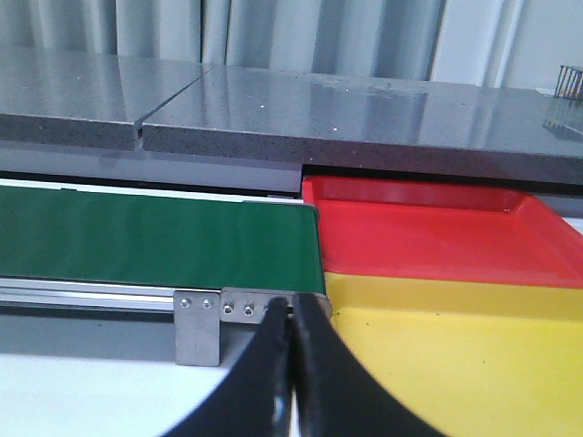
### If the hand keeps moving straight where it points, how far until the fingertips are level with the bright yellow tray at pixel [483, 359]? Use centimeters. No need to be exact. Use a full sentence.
The forward distance from the fingertips along the gripper's axis to the bright yellow tray at pixel [483, 359] is 21 cm.

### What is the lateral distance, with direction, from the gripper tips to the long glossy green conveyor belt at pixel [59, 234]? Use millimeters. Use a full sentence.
In the left-right direction, the long glossy green conveyor belt at pixel [59, 234] is displaced from the claw by 195 mm to the left.

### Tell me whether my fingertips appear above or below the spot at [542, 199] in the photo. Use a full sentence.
The fingertips appear below the spot at [542, 199] in the photo.

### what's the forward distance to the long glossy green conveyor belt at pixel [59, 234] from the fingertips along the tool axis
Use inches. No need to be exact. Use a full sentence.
Along where the gripper points, the separation between its tips and the long glossy green conveyor belt at pixel [59, 234] is 10 in.

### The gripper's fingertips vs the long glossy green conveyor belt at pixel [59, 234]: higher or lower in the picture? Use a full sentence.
In the picture, the gripper's fingertips appear lower than the long glossy green conveyor belt at pixel [59, 234].

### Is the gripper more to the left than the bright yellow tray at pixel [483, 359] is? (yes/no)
Yes

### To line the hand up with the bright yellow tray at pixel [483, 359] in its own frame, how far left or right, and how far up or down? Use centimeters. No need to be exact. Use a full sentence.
It's 15 cm to the right and 18 cm down in the gripper's frame.

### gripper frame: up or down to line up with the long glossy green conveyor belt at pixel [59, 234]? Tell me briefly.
The gripper should go down.

